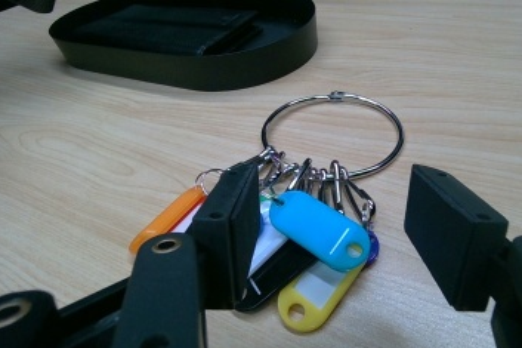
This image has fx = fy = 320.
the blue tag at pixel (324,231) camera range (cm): 13.3
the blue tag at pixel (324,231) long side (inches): 1.8
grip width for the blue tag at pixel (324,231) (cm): 2.0
